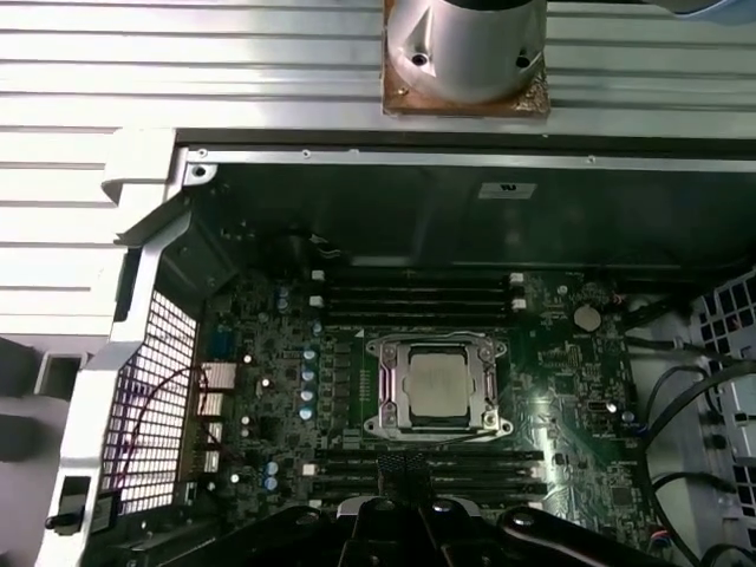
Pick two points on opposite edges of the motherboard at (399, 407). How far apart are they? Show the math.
Actual size ≈ 29.9 cm
Endpoints: (200, 405), (636, 410)
Apparent size = √((636 − 200)² + (410 − 405)²) = 436 px
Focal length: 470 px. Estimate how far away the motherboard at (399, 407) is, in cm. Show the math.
Depth = focal length × actual size ÷ apparent size = 470 × 29.9 ÷ 436 = 32.2 cm
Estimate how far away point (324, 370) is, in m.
0.34
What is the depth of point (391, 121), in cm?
44.1
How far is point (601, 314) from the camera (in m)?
0.35
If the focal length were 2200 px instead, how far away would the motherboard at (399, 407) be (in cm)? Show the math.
Depth = focal length × actual size ÷ apparent size = 2200 × 29.9 ÷ 436 = 150.9 cm
